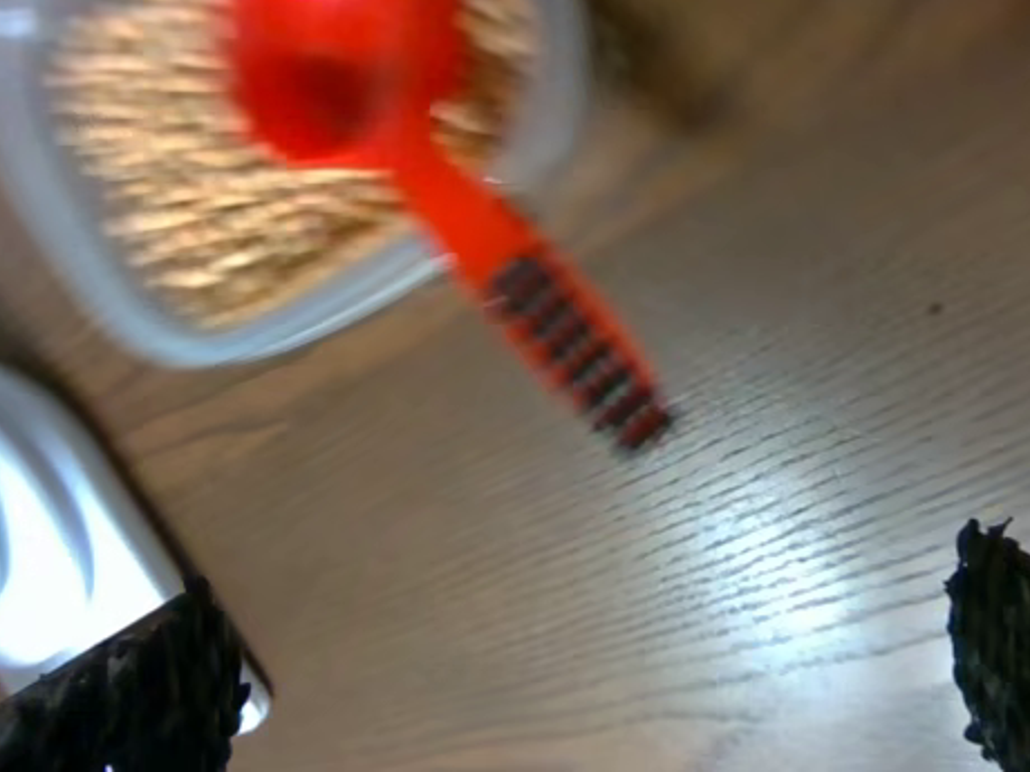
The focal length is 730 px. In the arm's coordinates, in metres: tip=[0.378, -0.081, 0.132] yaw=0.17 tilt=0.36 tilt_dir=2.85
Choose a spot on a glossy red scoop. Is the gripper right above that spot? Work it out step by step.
Glossy red scoop: pixel (345, 48)
Going straight down, the gripper lands at: (717, 358)
Error right in the picture ≈ -0.088 m
Error up in the picture ≈ 0.086 m
Picture right, in the arm's axes = (cos(yaw), sin(yaw)) = (cos(0.17), sin(0.17)) = (0.986, 0.169)
Picture up, in the arm's axes = (-sin(yaw), cos(yaw)) = (-0.169, 0.986)
Move = error right × picture right + error up × picture up = -0.088 × (0.986, 0.169) + 0.086 × (-0.169, 0.986) = (-0.101, 0.070) m
New position = tip + move = (0.378, -0.081) + (-0.101, 0.070) = (0.277, -0.011) m
Distance to move = √((-0.101)² + 0.070²) = 0.123 m
Lined up (within 0.02 m)? 0.123 ≥ 0.02, so no
